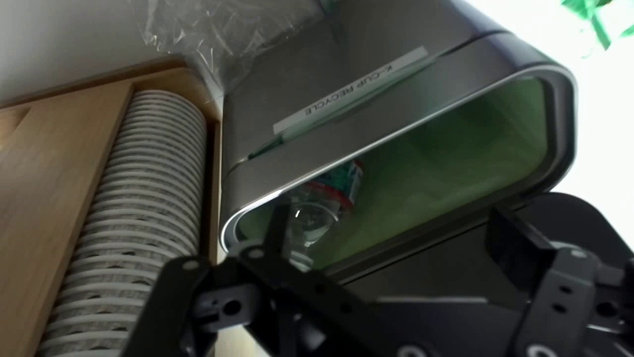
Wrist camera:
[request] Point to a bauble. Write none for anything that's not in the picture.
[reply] none
